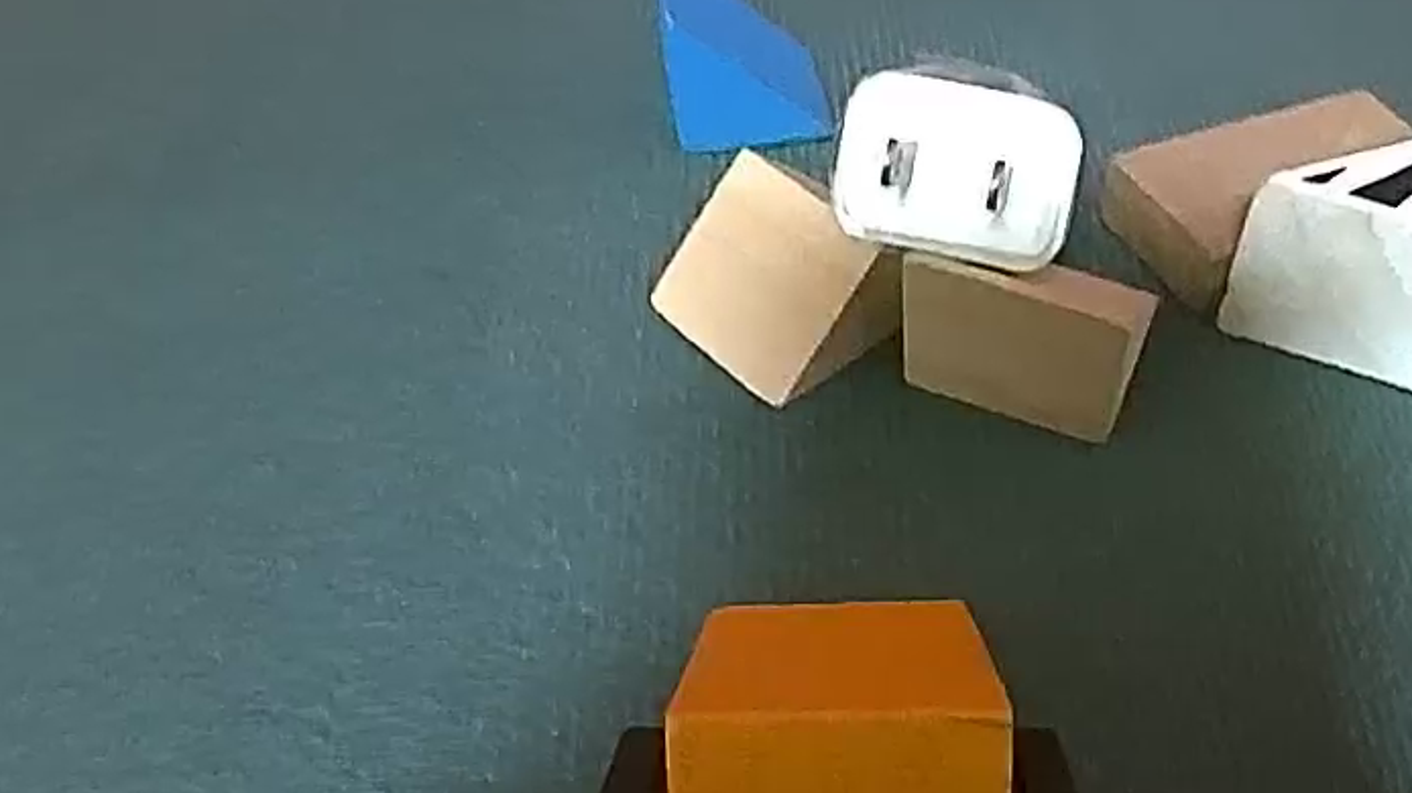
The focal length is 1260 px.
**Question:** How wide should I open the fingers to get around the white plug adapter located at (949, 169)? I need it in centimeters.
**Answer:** approximately 3.0 centimetres

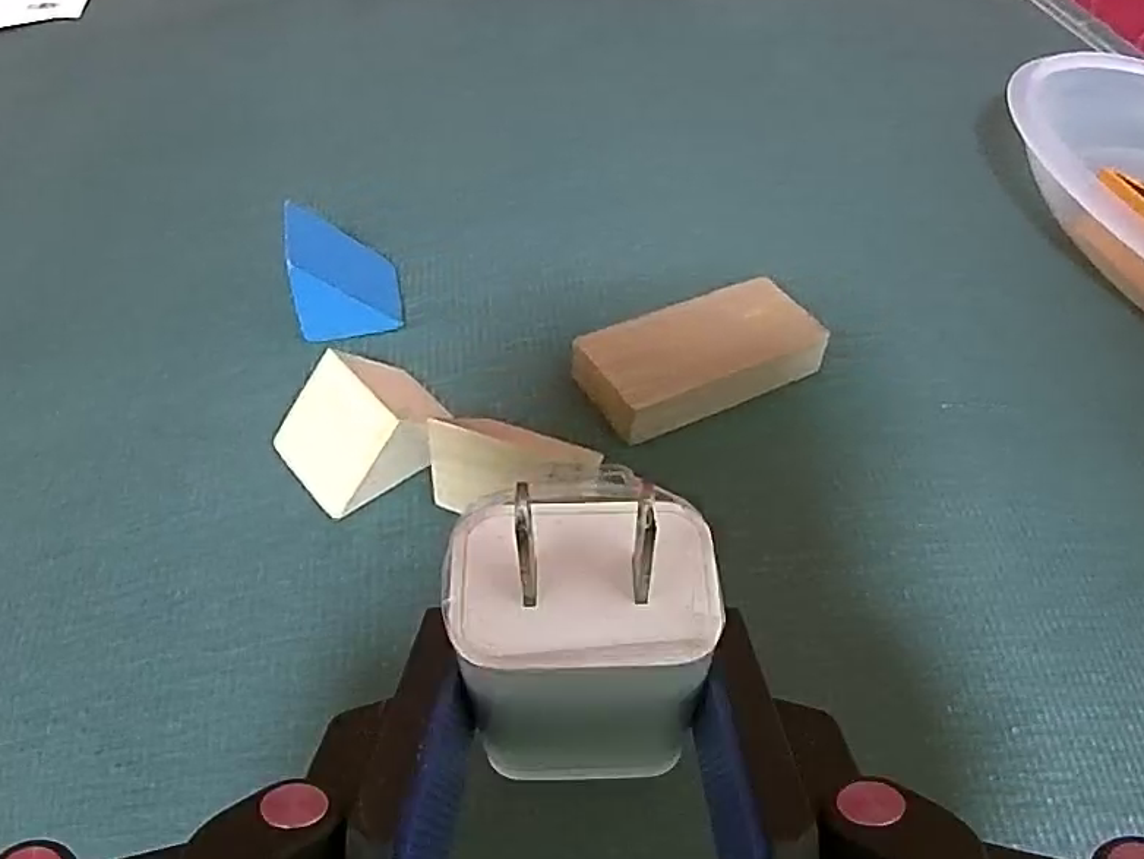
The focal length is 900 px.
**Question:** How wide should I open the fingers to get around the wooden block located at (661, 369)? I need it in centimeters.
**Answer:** approximately 2.9 centimetres

